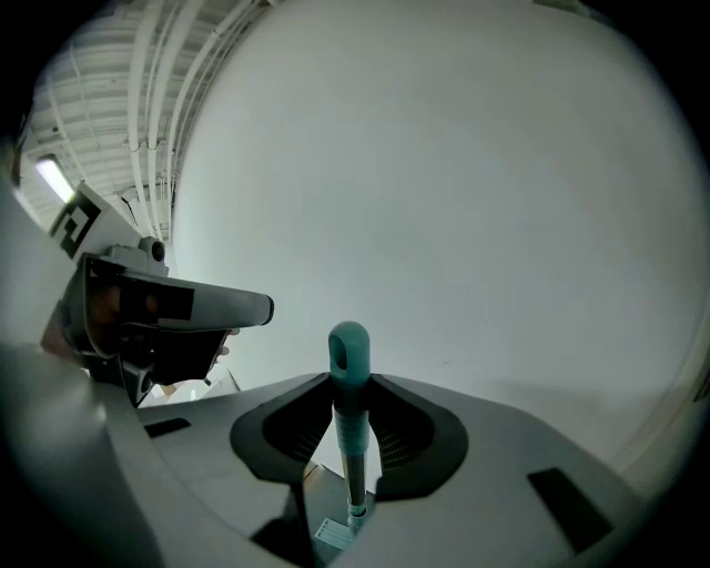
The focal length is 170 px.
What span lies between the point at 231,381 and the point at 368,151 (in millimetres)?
1837

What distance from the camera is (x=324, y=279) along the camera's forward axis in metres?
0.269

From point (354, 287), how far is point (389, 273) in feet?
0.195

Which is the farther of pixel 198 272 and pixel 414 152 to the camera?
pixel 198 272

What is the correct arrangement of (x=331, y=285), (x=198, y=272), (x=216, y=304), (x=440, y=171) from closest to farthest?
(x=216, y=304) → (x=440, y=171) → (x=331, y=285) → (x=198, y=272)

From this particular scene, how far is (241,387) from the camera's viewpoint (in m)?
1.104

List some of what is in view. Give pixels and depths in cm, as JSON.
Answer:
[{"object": "teal plastic grip", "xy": [348, 358], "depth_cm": 9.1}, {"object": "plain white wall", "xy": [476, 188], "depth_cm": 13.3}]

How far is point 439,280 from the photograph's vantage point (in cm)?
17.8

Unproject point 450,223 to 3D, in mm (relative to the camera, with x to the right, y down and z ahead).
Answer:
(102, -65, 157)

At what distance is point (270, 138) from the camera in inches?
10.30

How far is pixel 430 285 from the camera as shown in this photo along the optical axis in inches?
7.27

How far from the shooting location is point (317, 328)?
0.311 meters

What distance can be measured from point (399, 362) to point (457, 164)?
0.261 metres

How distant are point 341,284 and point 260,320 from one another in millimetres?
153

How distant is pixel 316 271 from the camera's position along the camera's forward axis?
27.4 cm

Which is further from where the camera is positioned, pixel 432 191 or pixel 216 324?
pixel 432 191

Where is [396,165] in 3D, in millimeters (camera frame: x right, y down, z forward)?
(49, -139, 168)

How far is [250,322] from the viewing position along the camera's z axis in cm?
10.4
